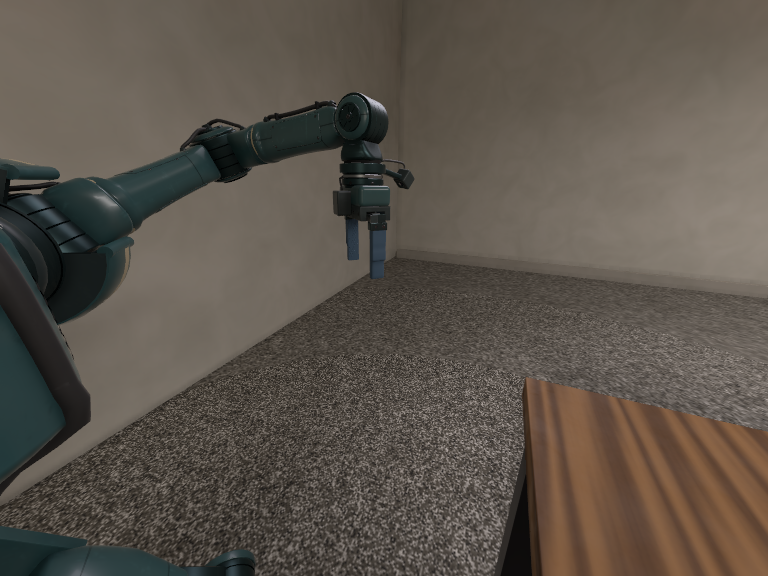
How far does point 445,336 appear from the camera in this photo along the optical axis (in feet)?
7.312

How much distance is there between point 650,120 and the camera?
3044 millimetres

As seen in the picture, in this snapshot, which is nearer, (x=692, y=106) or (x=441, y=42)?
(x=692, y=106)

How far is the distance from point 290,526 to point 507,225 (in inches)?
151.76

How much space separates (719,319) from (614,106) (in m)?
2.342

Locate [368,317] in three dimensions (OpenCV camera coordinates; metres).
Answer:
(-0.134, 0.256, 2.523)

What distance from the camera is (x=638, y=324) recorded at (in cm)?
246.4

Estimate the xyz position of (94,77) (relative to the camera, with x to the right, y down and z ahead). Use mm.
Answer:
(-1104, -803, 1109)

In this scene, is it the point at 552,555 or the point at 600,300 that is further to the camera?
the point at 600,300

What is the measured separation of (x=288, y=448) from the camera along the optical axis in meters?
1.279

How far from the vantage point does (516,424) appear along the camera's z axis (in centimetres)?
142.4

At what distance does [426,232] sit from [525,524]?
4.003 meters

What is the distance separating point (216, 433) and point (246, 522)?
1.579 ft

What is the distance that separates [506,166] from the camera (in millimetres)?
3664

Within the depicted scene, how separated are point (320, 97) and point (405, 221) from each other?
7.398ft

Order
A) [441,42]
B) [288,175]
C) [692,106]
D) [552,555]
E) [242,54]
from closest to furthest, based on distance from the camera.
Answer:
[552,555], [242,54], [288,175], [692,106], [441,42]

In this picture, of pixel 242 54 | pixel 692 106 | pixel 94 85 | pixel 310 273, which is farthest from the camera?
pixel 692 106

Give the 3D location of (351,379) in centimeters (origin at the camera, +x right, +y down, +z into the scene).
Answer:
(-19.3, 54.5, 173.0)

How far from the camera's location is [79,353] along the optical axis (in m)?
1.183

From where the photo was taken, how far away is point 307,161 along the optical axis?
2.326 m

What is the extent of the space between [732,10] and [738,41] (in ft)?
0.883

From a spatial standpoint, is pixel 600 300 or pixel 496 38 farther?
pixel 496 38

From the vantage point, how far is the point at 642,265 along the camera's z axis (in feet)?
11.338
